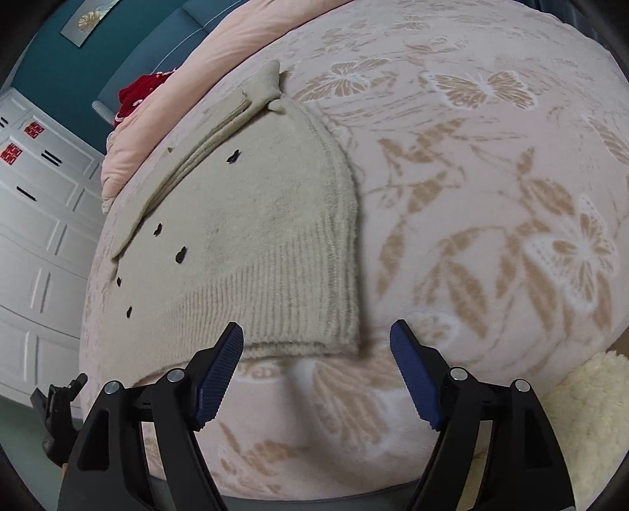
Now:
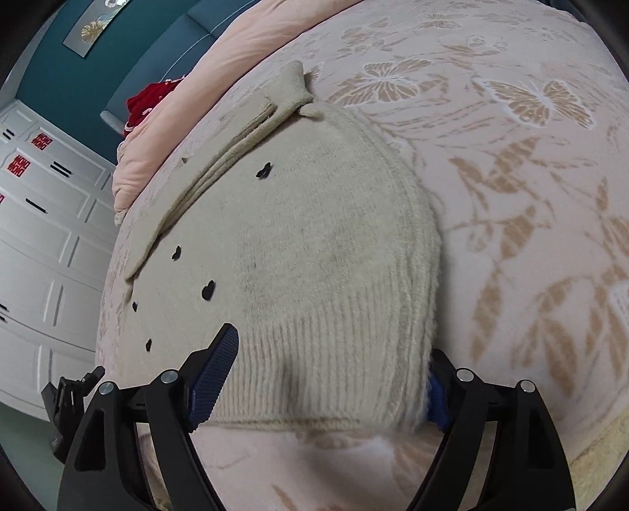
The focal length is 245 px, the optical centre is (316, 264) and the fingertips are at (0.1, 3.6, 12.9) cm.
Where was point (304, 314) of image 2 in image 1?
[249, 264]
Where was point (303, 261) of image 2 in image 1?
[252, 224]
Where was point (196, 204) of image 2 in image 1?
[177, 188]
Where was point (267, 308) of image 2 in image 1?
[223, 263]
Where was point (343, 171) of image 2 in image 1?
[291, 154]
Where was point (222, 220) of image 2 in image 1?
[196, 198]
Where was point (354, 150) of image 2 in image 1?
[301, 137]
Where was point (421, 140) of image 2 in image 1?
[359, 126]
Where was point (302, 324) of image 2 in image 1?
[246, 271]
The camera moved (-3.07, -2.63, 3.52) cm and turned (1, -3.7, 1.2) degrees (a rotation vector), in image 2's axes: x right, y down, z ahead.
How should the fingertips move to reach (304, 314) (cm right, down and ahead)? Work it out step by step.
In image 1: (249, 264)
Lens distortion: small
Corrected for the turn = (249, 264) rotated by (-1, 3.7, -1.2) degrees = (266, 269)
Parallax in y = 269 - 314 = -45 px
Pixels from centre = 269 - 264 = 5 px
Depth = (focal length * move down - pixels from centre * move ahead) / parallax = (245 * (-2.63) - 5 * 3.52) / (-45) = (-644.35 - 17.6) / (-45) = -661.95 / (-45) = 14.7 cm
Right of the camera = (x - centre x) * depth / focal length = (304 - 316) * 14.7 / 245 = -0.7 cm
Down from the camera = (y - centre y) * depth / focal length = (314 - 264) * 14.7 / 245 = 3.0 cm
Offset = (right, down, depth) - fingertips = (-0.7, 3.0, 14.7) - (0.1, 3.6, 12.9) = (-0.8, -0.6, 1.8) cm
Between the fingers? no
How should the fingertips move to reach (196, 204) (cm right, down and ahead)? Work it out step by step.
In image 1: (177, 188)
Lens distortion: too large to triangulate
Estimated depth: about 30.3 cm
Right of the camera: about -16.6 cm
Down from the camera: about -8.2 cm
Offset = (right, down, depth) - fingertips = (-16.6, -8.2, 30.3) - (0.1, 3.6, 12.9) = (-16.7, -11.8, 17.4) cm
Between the fingers? no
